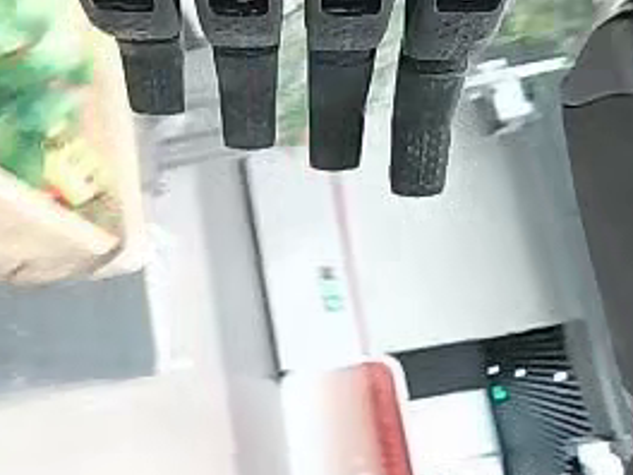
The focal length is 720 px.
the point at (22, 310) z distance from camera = 681 mm
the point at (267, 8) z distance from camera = 122 mm
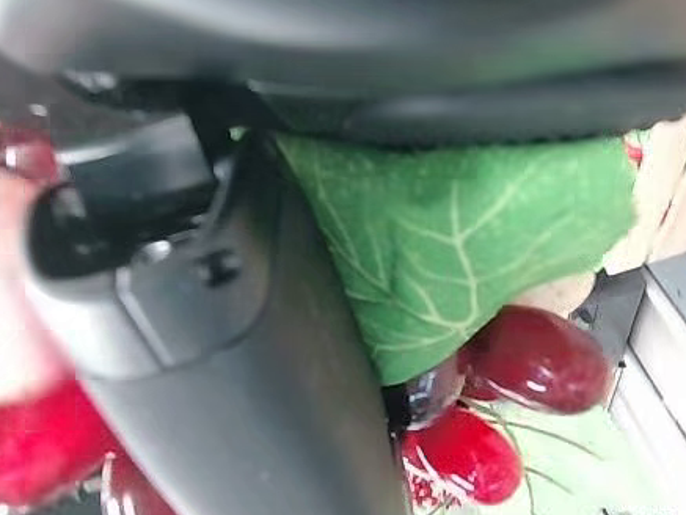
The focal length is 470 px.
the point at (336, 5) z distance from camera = 46 mm
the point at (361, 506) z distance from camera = 72 mm
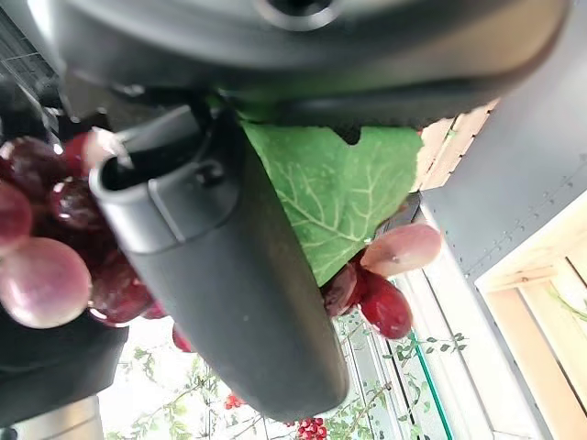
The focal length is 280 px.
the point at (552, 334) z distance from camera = 499 mm
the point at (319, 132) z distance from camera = 63 mm
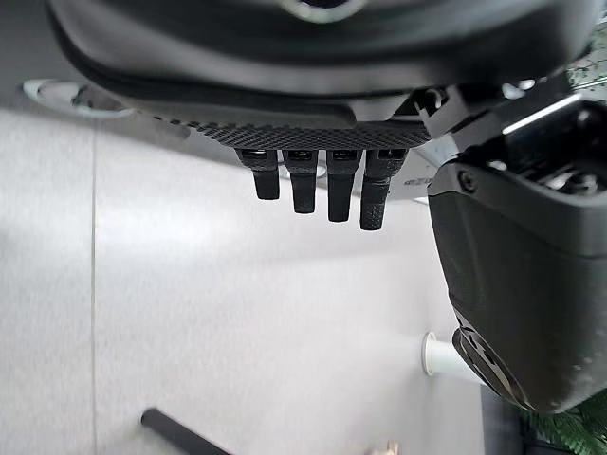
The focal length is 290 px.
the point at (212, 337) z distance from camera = 649 mm
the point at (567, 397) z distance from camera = 60 mm
